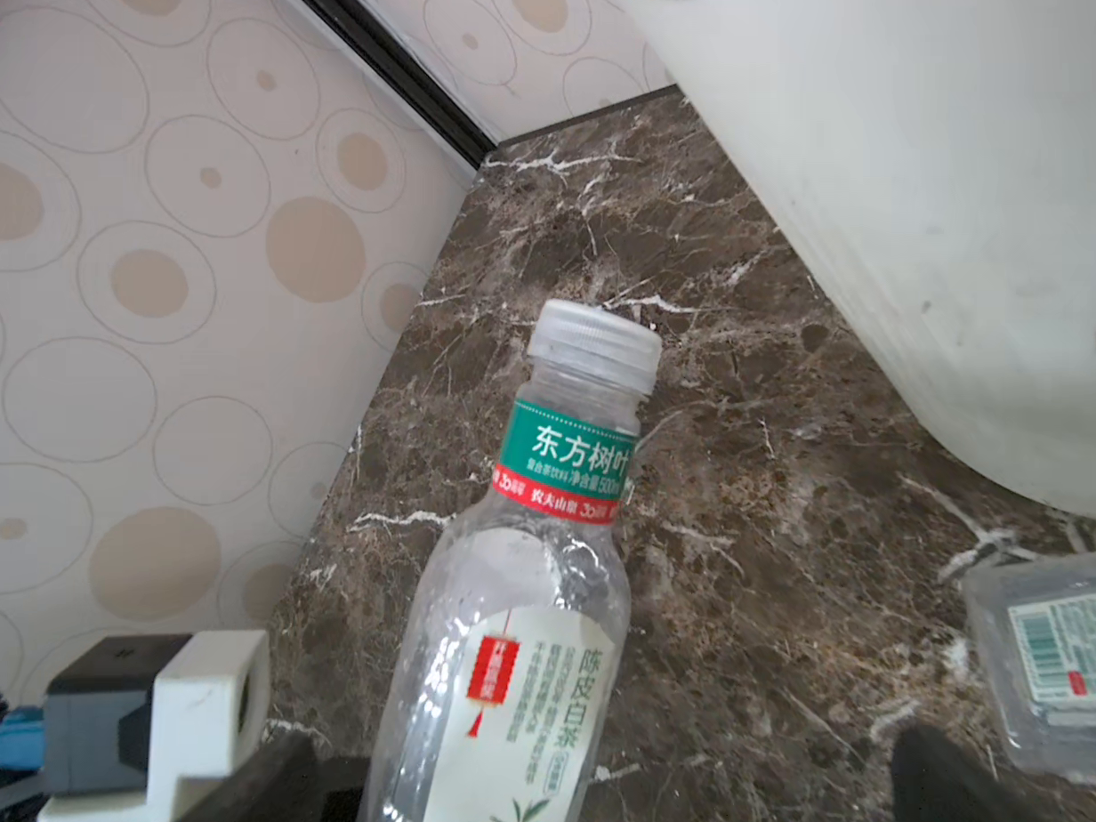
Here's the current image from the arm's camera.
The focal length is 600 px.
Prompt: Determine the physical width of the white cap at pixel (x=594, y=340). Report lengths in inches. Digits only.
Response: 0.7

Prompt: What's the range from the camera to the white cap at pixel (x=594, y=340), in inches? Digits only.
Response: 6.8

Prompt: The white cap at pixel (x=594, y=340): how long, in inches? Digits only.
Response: 1.5

